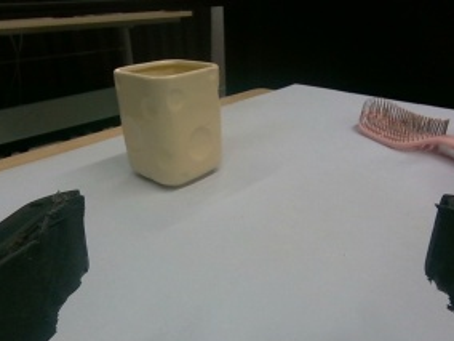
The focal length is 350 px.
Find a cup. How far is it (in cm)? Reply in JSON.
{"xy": [165, 88], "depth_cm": 29.8}
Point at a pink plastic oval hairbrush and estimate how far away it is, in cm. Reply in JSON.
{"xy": [408, 132], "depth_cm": 44.1}
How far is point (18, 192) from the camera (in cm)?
35.2
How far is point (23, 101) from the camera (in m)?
1.673
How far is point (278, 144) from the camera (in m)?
0.450
